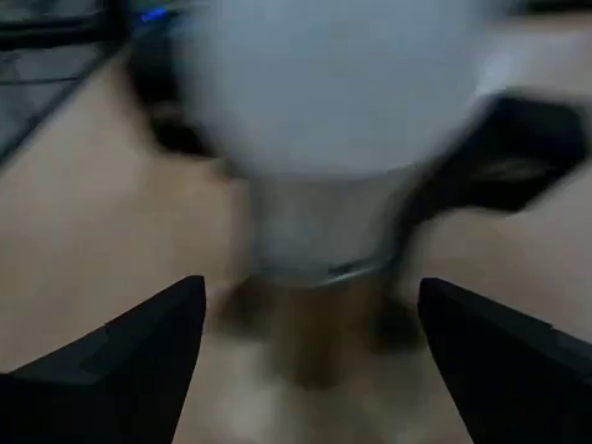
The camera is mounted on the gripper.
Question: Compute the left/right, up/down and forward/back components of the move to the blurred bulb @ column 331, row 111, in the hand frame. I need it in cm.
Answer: Right: 0.0 centimetres, up: 4.9 centimetres, back: 2.3 centimetres

